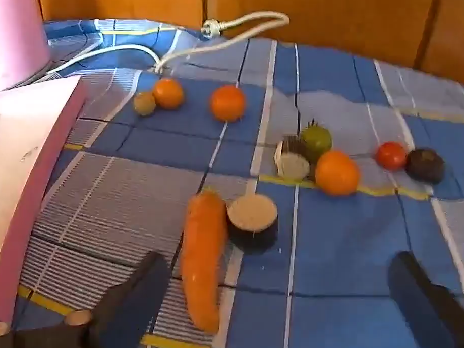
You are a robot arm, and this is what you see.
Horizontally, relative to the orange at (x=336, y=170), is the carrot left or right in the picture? left
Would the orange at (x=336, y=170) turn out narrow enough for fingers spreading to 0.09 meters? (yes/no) yes
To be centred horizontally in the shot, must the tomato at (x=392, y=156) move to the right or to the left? left
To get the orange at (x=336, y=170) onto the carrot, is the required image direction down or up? down
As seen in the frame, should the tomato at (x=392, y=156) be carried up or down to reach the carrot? down
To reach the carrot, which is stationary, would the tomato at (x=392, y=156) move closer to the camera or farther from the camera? closer
